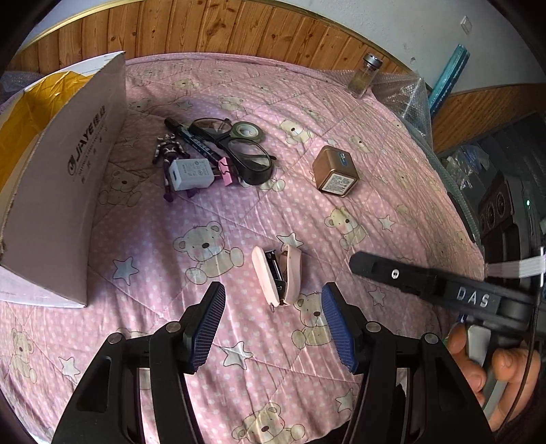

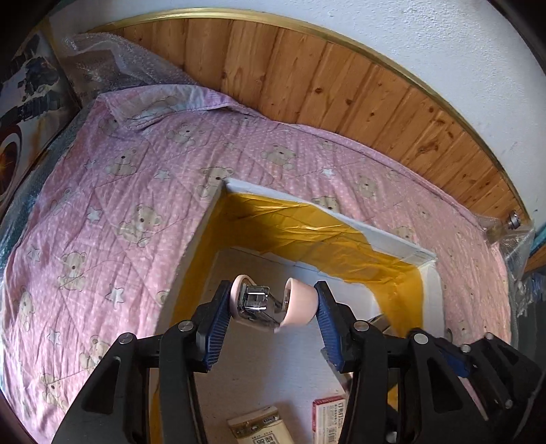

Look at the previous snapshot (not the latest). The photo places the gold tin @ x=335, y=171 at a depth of 24.9 centimetres.
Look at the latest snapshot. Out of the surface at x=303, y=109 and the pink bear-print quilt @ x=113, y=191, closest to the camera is the pink bear-print quilt @ x=113, y=191.
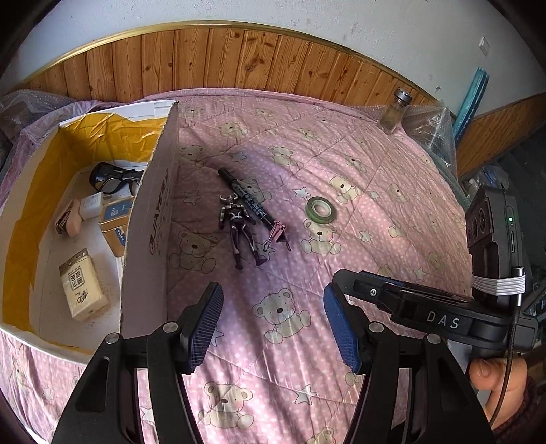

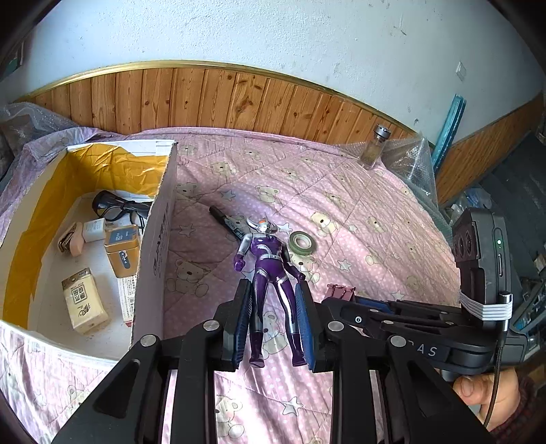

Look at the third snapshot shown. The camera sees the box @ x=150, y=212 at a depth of 16.2 centimetres.
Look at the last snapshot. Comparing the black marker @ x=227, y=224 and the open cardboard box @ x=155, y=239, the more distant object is the black marker.
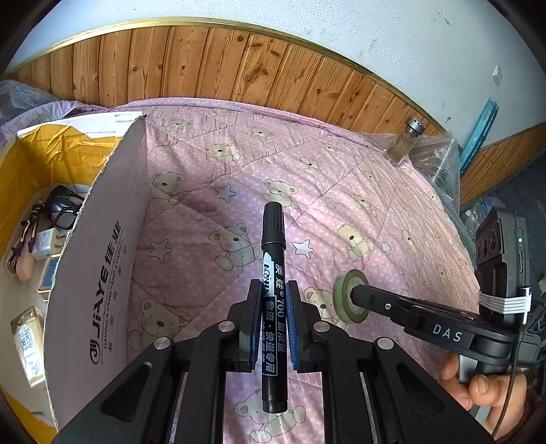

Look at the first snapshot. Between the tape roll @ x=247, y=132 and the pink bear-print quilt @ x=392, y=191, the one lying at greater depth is the pink bear-print quilt.
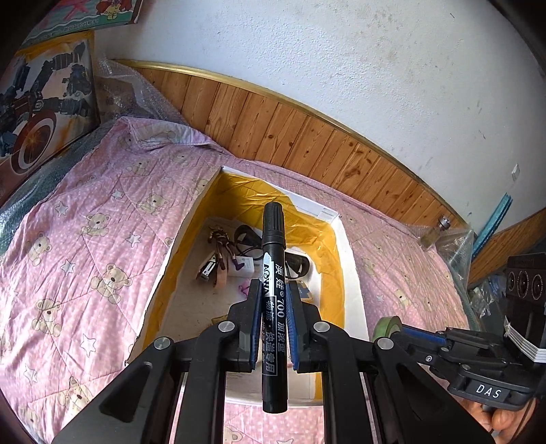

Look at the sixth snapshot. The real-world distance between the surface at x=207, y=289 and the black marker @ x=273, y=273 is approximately 20.9 centimetres.
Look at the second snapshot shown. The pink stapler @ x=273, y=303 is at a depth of 10.5 centimetres.
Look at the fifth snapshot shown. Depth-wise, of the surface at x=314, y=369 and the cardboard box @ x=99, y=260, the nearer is the surface at x=314, y=369.
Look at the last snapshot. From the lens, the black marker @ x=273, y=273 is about 12.1 centimetres away.
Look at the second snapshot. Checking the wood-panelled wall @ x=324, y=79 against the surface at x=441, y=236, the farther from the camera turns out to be the surface at x=441, y=236.
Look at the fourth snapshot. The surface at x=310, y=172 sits 56.2 centimetres from the camera.
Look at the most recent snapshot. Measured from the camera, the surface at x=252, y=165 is 62.6 centimetres away.
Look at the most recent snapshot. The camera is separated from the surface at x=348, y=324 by 23.5 centimetres.
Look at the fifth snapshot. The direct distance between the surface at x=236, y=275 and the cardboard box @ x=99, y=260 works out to 14.3 centimetres.
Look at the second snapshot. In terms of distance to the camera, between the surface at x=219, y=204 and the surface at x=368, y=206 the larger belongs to the surface at x=368, y=206.
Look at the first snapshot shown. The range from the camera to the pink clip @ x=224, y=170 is 23.4 centimetres.
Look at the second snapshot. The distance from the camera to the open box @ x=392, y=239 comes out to 16.9 centimetres.
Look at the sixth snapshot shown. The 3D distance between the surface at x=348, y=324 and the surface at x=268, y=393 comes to 18.1 centimetres.
